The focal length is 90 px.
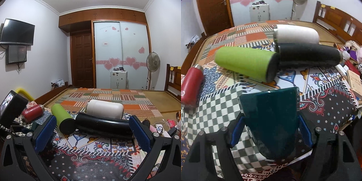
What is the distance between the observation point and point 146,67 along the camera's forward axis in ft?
5.96

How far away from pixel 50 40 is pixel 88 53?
4.237ft

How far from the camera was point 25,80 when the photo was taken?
1.17 m

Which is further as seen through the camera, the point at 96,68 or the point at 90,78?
the point at 90,78

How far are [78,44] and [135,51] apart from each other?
5.956ft

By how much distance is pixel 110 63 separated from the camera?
6.684 ft

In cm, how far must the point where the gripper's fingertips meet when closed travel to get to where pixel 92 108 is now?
18.2

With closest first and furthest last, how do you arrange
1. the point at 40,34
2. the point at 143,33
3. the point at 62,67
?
the point at 40,34 → the point at 143,33 → the point at 62,67

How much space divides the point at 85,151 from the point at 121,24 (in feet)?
8.17

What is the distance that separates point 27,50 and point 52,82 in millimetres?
1063

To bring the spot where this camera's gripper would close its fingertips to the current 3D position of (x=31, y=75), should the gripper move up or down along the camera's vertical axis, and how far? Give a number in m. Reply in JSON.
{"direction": "up", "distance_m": 0.325}

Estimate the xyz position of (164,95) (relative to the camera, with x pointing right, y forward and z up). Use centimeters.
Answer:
(118.3, 98.4, -7.1)

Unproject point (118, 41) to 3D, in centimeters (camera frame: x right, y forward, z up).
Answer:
(69.2, 180.9, 122.9)

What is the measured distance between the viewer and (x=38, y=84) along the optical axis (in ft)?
4.99

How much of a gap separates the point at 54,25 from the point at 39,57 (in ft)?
3.74

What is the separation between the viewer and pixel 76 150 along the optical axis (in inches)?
7.63

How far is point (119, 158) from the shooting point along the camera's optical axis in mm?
158

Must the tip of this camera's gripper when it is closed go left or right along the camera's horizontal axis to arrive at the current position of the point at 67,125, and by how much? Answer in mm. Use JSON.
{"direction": "left", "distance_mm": 78}

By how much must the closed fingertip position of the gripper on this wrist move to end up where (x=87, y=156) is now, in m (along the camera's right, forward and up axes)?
(-0.014, 0.047, -0.131)

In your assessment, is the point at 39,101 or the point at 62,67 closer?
the point at 39,101

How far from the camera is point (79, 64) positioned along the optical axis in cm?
278.4

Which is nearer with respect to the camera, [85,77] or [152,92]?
[152,92]

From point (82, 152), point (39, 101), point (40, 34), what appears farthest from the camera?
point (40, 34)

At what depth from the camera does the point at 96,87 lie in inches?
90.15

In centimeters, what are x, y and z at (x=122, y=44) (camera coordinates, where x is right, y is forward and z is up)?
(77.6, 181.4, 113.8)

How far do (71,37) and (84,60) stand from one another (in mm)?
1009

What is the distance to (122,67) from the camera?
180.2cm
